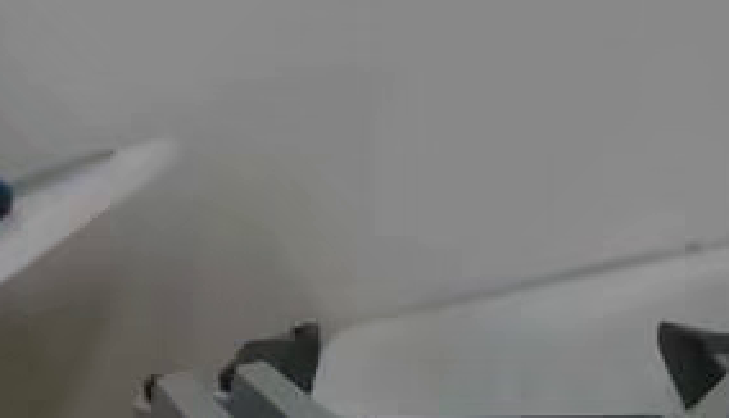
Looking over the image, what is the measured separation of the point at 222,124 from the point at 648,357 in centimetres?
40.0

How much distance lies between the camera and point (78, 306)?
32.45 inches

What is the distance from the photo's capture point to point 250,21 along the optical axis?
2.312 feet

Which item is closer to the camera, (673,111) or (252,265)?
(673,111)

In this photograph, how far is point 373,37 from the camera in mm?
688

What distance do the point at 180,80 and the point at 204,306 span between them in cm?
20.9

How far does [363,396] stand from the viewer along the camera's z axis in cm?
63.1

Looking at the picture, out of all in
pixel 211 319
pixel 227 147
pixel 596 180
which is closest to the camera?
pixel 596 180

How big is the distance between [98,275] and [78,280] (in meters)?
0.021

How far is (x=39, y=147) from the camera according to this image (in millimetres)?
779

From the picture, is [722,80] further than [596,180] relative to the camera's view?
No

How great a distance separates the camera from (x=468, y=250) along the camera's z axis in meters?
0.731

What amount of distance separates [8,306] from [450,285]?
42.1 cm

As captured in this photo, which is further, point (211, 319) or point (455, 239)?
point (211, 319)

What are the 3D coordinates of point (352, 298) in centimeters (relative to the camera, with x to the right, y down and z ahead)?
(-0.8, 7.9, 76.7)

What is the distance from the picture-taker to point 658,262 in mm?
688

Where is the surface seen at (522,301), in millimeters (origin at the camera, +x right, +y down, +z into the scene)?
(132, 76, 698)

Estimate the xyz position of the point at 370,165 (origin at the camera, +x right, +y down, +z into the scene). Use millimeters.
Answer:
(7, -38, 724)

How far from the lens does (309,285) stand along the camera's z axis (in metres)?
0.771

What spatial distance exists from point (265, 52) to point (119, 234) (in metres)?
0.222

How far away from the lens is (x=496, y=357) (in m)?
0.621

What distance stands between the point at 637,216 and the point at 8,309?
0.588 metres

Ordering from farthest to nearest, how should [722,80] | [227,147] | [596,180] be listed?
[227,147] → [596,180] → [722,80]
